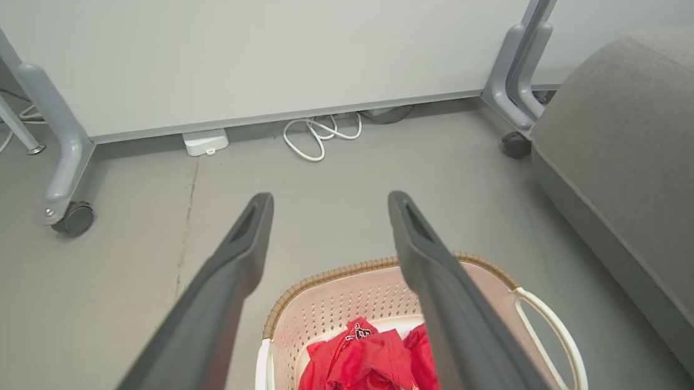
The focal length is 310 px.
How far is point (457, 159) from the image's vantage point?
71.6 cm

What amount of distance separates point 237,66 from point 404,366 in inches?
22.05

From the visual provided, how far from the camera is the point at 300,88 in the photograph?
63.8 cm

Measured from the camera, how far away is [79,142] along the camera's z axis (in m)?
0.573

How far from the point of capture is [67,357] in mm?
417

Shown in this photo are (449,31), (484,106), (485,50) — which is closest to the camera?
(449,31)

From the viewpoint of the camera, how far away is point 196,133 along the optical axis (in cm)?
67.5

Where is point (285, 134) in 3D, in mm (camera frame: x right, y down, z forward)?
(-151, -148, 738)

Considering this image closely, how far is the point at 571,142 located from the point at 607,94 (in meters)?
0.090

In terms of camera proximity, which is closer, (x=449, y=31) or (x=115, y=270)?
(x=115, y=270)

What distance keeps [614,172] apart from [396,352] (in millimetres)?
403

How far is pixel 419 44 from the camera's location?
63.1cm

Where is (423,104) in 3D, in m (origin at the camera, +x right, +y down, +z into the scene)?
(0.219, -0.257, 0.857)

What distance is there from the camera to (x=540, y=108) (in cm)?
73.4

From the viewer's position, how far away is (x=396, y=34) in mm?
601

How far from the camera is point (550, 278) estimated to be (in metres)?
0.531

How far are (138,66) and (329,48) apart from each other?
0.355m

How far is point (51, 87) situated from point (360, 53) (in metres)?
0.578

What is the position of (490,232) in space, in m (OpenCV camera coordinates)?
(0.274, 0.072, 0.588)

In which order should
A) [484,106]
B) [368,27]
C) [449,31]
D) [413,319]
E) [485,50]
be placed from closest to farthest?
1. [413,319]
2. [368,27]
3. [449,31]
4. [485,50]
5. [484,106]

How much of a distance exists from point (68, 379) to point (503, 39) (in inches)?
39.41

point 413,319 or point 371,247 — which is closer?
point 413,319
